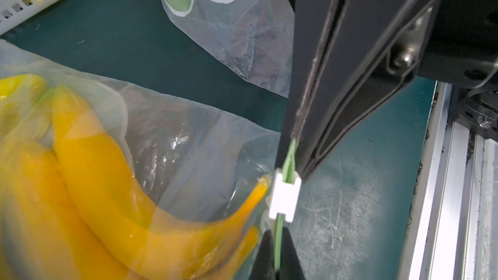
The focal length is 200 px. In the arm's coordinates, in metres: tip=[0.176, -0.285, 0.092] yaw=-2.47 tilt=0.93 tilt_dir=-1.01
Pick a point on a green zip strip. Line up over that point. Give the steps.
Green zip strip: at (288, 161)
Going straight down, the gripper lands at: (277, 223)
Gap right in the image ≈ -0.001 m
Gap up in the image ≈ 0.020 m
Image right, in the arm's axes = (cos(yaw), sin(yaw)) = (cos(-2.47), sin(-2.47)) = (-0.783, -0.622)
Image up, in the arm's axes = (-sin(yaw), cos(yaw)) = (0.622, -0.783)
Move = gap right · image right + gap up · image up = -0.001 · (-0.783, -0.622) + 0.020 · (0.622, -0.783) = (0.013, -0.015) m
New position = tip + move = (0.176, -0.285) + (0.013, -0.015) = (0.189, -0.300) m
Length of the move = √(0.013² + (-0.015)²) = 0.01985 m
Lined up to begin with (within 0.02 m)? 0.01985 < 0.02, so yes
